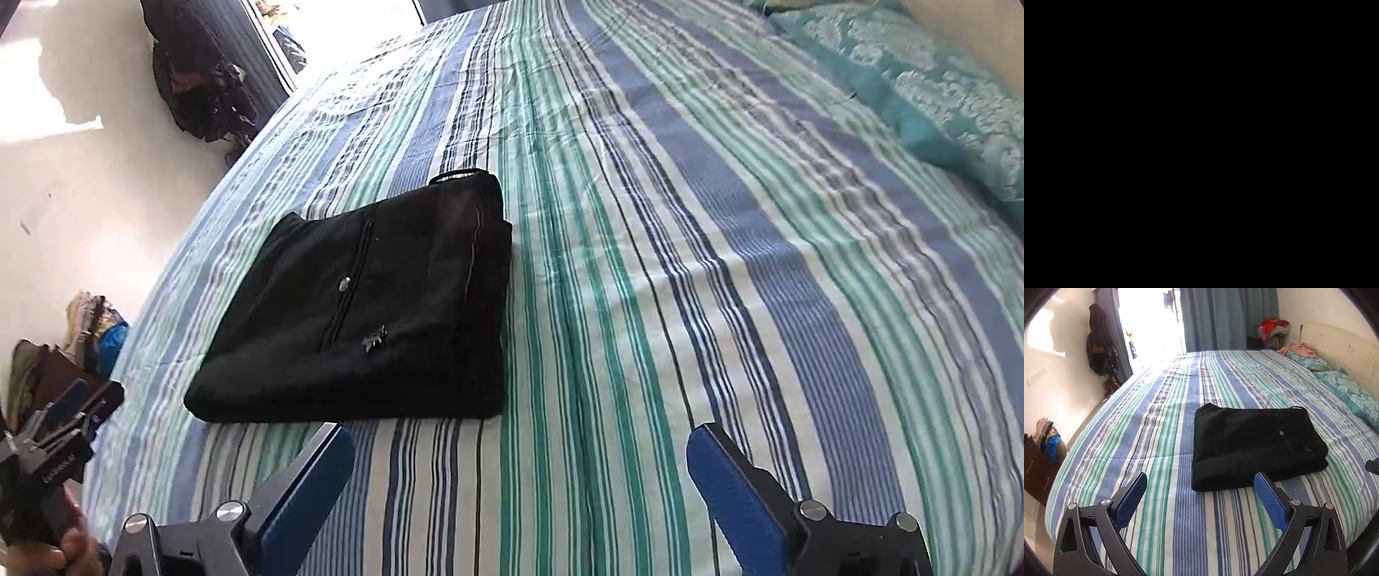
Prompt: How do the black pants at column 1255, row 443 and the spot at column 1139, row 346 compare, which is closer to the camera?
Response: the black pants at column 1255, row 443

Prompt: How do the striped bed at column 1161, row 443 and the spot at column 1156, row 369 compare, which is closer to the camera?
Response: the striped bed at column 1161, row 443

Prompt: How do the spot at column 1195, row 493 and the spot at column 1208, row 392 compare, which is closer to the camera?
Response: the spot at column 1195, row 493

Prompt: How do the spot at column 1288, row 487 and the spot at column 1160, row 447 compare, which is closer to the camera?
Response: the spot at column 1288, row 487

